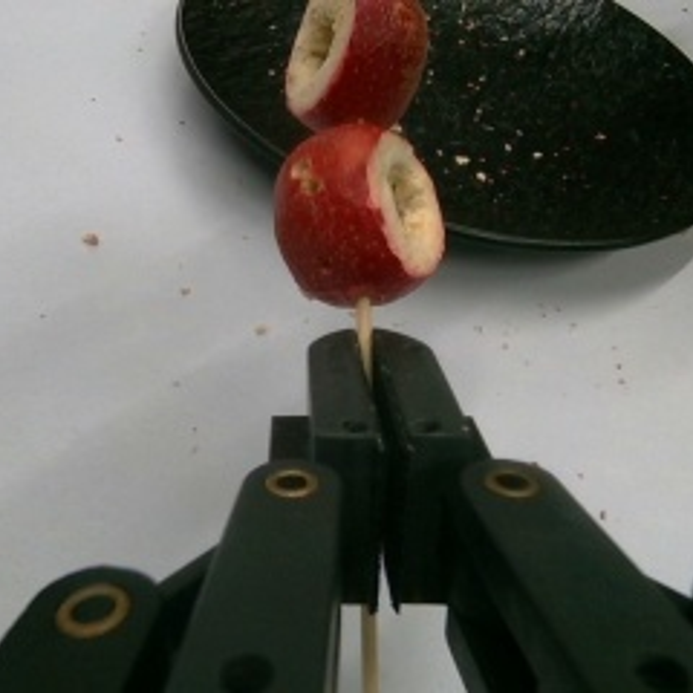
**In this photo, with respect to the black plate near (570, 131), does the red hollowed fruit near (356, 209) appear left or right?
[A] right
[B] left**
B

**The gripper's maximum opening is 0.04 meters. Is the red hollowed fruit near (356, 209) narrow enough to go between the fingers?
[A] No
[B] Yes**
B

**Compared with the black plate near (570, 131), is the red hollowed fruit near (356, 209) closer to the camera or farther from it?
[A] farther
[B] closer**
B

